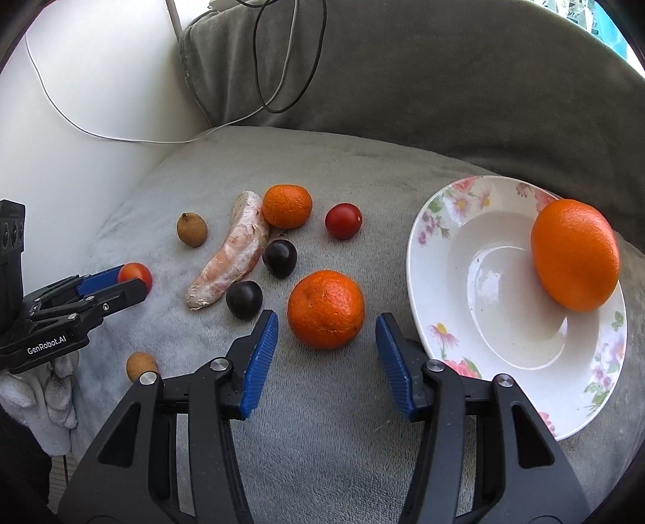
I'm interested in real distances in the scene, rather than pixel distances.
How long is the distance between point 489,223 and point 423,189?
2.57 inches

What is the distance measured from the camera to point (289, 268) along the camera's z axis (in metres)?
0.16

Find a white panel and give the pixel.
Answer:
(81,101)

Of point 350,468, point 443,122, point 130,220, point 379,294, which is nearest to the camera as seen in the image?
point 350,468

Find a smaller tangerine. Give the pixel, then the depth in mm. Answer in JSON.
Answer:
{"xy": [287, 206], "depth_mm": 169}

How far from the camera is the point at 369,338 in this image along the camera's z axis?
12.9 centimetres

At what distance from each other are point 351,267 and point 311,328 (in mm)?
58

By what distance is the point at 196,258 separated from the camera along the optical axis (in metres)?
0.18

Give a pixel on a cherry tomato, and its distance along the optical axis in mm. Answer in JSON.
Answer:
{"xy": [344, 221], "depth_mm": 163}

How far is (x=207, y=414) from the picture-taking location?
52 millimetres

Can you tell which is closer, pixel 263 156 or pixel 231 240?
pixel 231 240

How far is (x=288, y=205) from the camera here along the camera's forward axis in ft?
0.55

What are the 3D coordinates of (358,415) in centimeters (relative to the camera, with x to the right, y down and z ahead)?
(1.7, 8.0, 10.4)

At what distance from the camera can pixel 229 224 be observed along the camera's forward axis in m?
0.20

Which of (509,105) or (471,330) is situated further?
(509,105)

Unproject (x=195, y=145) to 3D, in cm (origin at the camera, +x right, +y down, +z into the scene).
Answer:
(-19.8, -16.9, 32.2)

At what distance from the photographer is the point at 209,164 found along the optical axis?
274mm

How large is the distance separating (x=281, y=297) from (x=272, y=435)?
8.5 centimetres

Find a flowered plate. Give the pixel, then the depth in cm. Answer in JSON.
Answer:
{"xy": [444, 226], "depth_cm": 14.0}

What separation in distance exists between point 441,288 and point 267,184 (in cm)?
17.7

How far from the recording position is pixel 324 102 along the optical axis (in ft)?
0.86

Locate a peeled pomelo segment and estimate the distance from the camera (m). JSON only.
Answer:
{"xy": [234, 250], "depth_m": 0.160}

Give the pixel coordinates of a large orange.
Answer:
[575,254]
